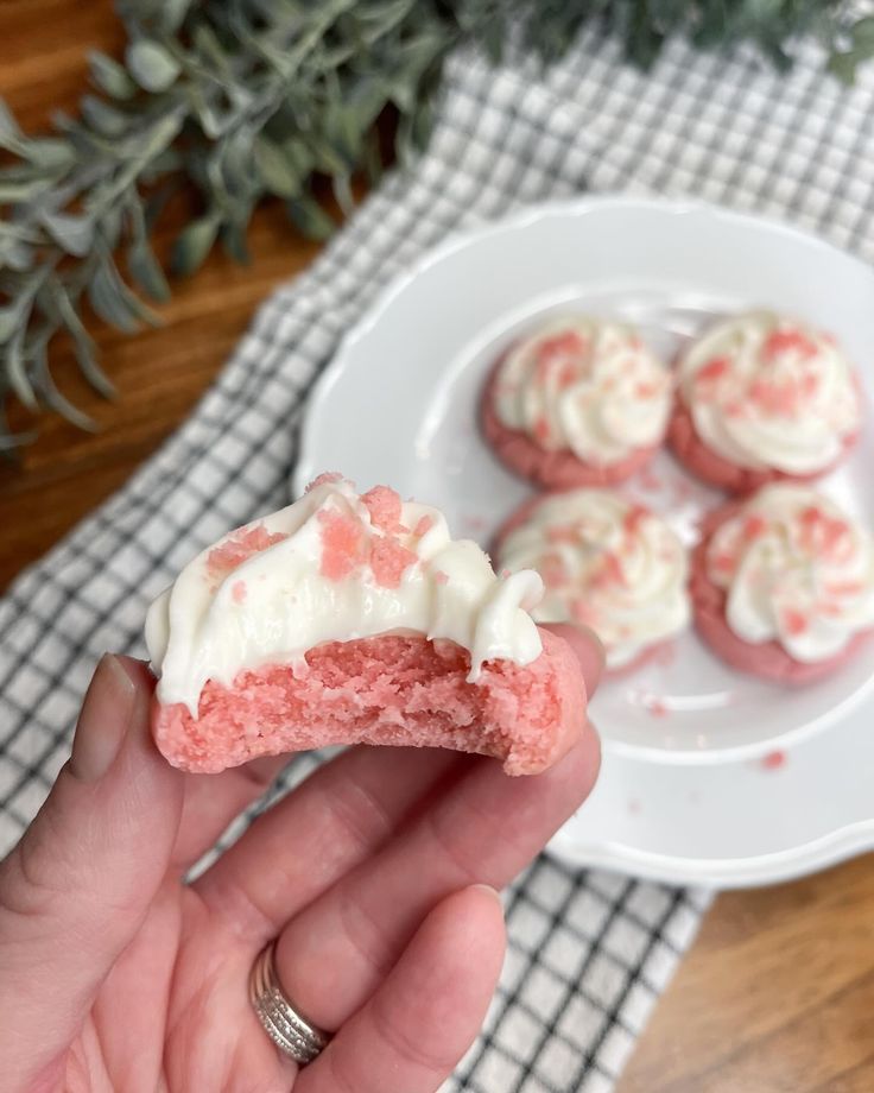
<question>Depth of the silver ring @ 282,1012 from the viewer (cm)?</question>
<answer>approx. 25.1 cm</answer>
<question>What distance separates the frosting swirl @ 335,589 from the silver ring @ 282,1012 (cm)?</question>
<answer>approx. 7.7 cm</answer>
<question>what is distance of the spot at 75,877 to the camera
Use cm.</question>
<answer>approx. 20.5 cm</answer>
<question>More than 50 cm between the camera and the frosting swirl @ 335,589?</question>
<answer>no</answer>
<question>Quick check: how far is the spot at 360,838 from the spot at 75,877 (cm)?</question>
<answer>approx. 7.3 cm</answer>
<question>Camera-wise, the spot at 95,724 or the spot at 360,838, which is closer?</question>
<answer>the spot at 95,724</answer>
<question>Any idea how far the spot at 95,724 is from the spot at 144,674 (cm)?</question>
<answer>approx. 1.1 cm</answer>
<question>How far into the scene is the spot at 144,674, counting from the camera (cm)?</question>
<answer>approx. 21.2 cm</answer>
